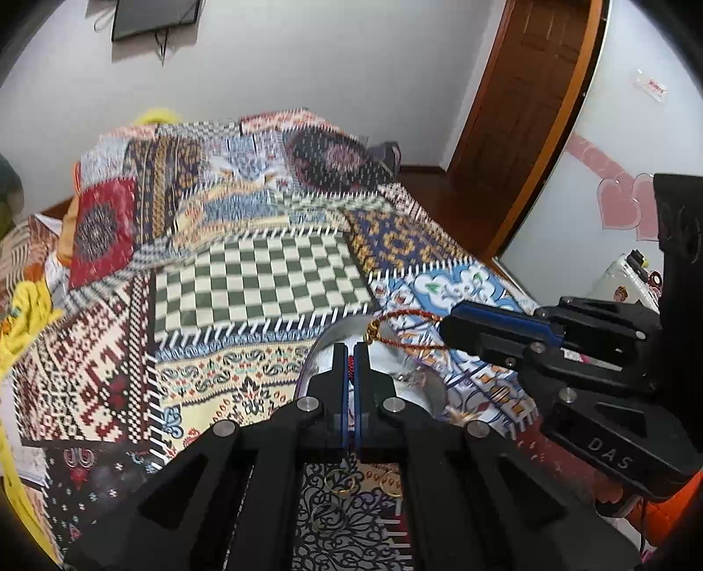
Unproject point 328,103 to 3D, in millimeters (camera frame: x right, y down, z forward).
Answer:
(-132, -1004, 1266)

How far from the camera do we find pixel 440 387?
0.548 feet

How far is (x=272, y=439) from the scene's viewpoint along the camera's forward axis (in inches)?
2.44

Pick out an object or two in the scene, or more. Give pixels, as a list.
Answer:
- thin red cord (407, 314)
- small gold knot (374, 332)

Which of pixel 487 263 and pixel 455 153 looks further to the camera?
pixel 455 153

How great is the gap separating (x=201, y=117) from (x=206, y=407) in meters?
1.364

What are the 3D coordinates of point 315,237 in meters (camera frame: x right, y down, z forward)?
(-0.040, -0.049, 0.287)

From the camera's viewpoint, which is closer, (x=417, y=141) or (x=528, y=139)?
(x=528, y=139)

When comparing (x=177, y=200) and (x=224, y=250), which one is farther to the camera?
(x=177, y=200)

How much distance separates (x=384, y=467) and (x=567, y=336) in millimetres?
136

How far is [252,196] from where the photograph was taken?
15.23 inches

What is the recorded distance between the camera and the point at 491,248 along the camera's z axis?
121.6 cm

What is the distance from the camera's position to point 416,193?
179.8 cm

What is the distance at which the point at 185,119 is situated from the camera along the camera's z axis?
3.056 ft

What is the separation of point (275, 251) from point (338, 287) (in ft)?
0.236

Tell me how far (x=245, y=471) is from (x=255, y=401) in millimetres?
112

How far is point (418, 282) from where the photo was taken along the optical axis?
0.290 metres

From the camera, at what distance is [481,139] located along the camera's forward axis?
1.624 m
